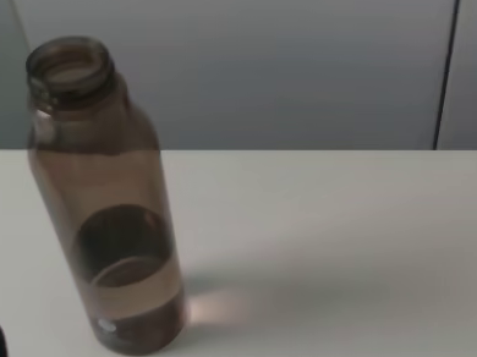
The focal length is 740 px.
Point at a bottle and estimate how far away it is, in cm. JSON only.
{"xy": [96, 163], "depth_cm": 36.7}
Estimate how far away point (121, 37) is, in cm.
71.0
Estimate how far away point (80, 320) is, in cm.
50.6
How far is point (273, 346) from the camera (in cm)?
49.2
